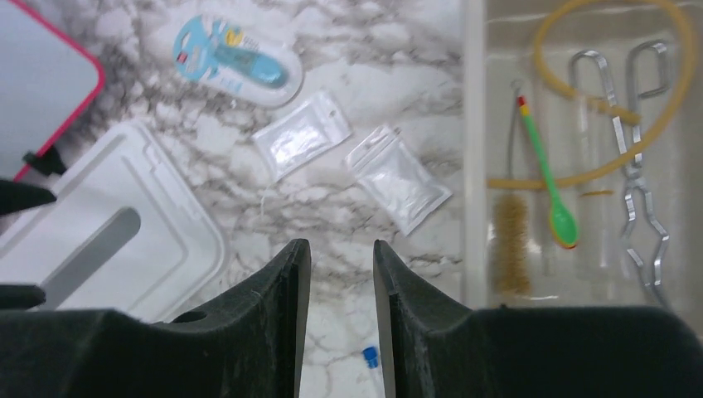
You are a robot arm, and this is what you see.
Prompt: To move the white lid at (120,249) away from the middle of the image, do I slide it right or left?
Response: left

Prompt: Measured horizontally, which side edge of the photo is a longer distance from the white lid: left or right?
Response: right

